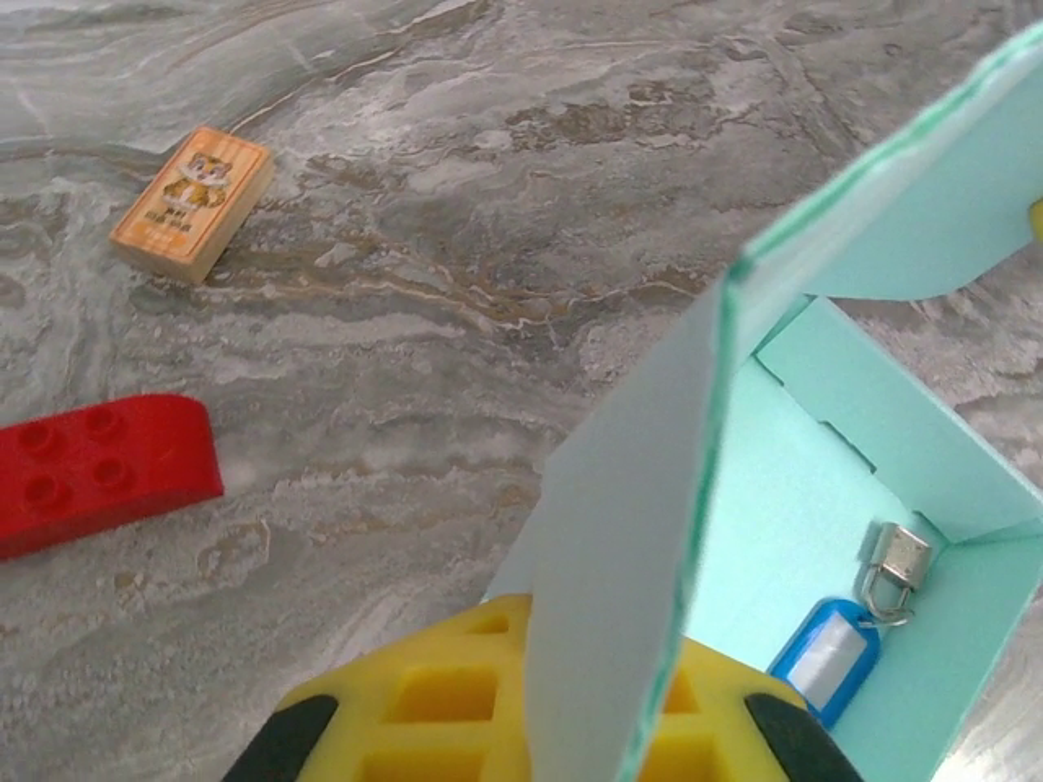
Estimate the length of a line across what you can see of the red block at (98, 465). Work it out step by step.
Actual size ≈ 3.5 cm
Opposite edges: (84, 408), (114, 526)
Apparent size = √((114 − 84)² + (526 − 408)²) = 122 px
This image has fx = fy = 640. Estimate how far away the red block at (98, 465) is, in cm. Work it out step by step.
Depth = focal length × actual size / apparent size = 640 × 3.5 / 122 = 18.4 cm
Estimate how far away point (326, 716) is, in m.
0.060
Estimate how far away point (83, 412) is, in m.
0.181
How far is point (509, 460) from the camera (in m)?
0.221
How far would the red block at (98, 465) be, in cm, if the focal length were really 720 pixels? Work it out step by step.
Depth = focal length × actual size / apparent size = 720 × 3.5 / 122 = 20.7 cm
